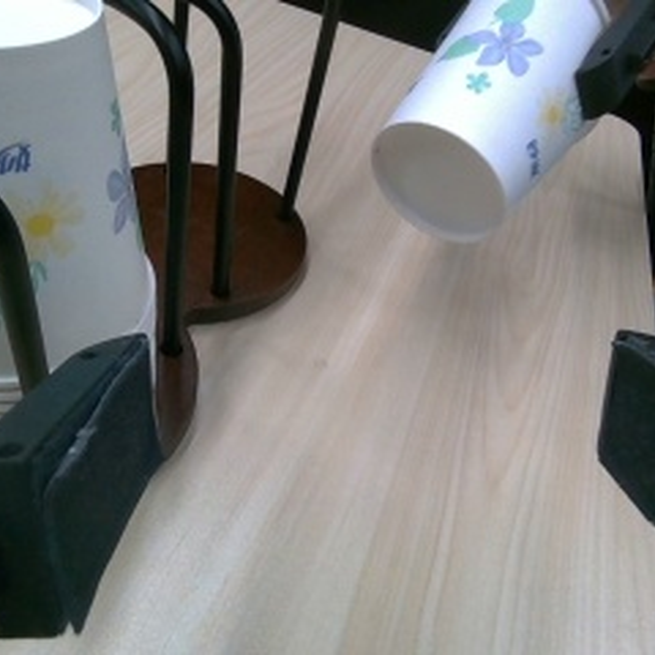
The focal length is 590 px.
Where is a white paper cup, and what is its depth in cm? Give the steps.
Position in the image: (484, 126)
Opposite edges: (432, 61), (562, 151)
Apparent span = √((562 - 432)² + (151 - 61)²) = 158 px
Real span ≈ 5.4 cm
Distance from the camera = focal length × real span / apparent span = 590 × 5.4 / 158 = 20.2 cm
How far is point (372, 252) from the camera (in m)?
0.308
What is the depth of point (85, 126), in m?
0.124
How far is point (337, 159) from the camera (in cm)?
36.6
